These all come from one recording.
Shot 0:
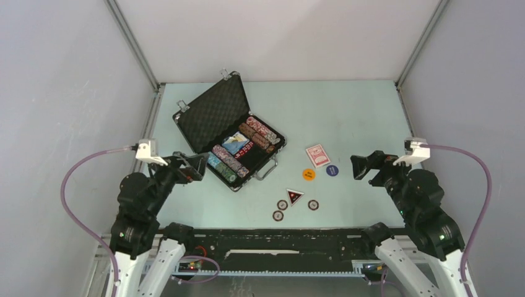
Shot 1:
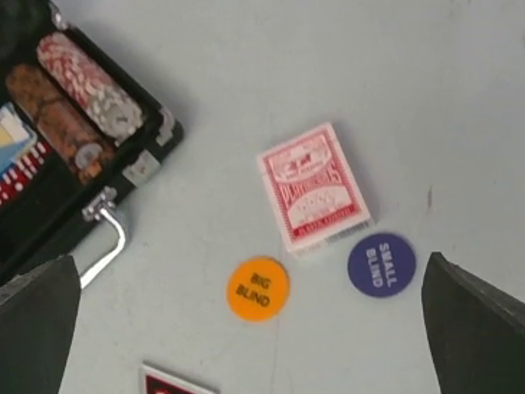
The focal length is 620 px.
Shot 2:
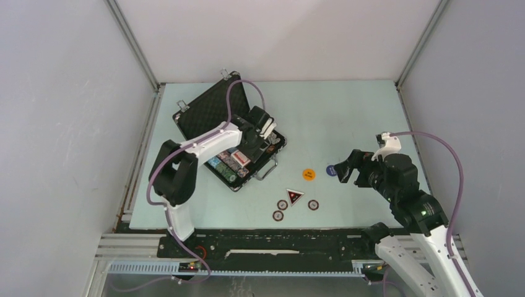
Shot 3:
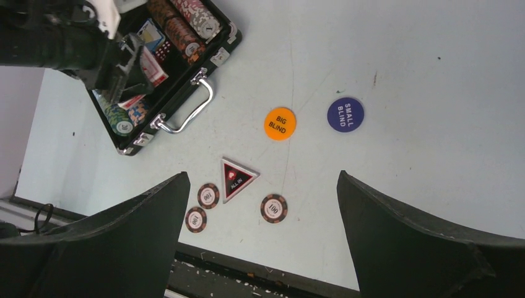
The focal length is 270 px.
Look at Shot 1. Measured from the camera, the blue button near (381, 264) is forty-four centimetres away.
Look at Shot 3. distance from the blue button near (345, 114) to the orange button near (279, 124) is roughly nine centimetres
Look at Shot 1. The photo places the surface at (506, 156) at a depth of forty-four centimetres.
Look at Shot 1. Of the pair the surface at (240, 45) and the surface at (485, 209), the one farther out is the surface at (240, 45).
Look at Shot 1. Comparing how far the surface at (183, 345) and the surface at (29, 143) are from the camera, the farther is the surface at (29, 143).
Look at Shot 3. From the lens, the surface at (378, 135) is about thirty-four centimetres away.
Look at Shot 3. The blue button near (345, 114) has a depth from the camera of thirty-six centimetres.
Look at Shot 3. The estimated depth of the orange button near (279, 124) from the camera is thirty-nine centimetres.
